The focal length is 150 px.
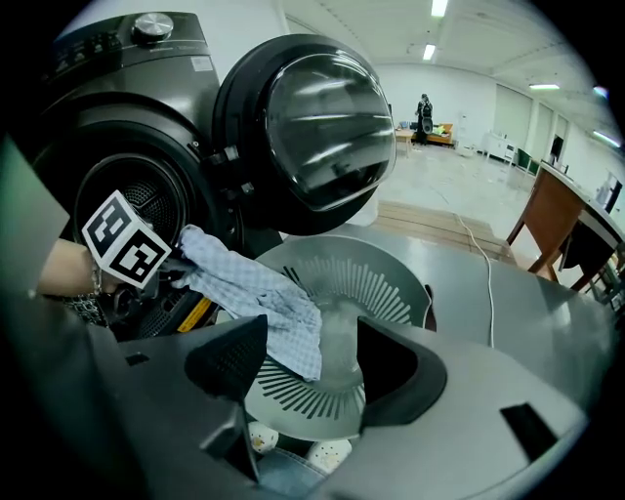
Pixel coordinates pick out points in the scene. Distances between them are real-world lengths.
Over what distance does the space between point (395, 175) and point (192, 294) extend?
244.6 centimetres

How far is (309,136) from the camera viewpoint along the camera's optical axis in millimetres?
207

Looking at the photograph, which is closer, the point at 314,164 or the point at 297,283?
the point at 314,164

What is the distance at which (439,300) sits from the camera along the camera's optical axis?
1.294 ft

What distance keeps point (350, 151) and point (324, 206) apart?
122mm

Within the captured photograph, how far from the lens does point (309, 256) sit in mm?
346

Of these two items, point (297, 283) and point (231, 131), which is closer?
point (231, 131)

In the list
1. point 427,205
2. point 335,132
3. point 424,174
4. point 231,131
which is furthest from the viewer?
point 424,174

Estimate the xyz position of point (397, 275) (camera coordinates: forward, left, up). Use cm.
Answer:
(23.8, -15.2, -5.0)

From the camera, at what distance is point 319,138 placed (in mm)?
216

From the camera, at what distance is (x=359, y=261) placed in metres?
0.308

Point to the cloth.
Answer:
(259, 294)

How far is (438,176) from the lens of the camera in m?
1.684

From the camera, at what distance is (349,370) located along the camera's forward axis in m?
0.337

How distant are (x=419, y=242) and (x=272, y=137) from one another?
696mm

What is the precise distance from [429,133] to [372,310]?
5.662 m

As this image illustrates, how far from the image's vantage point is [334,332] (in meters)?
0.421

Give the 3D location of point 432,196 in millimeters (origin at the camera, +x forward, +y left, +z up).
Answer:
(1321, -1331, 569)
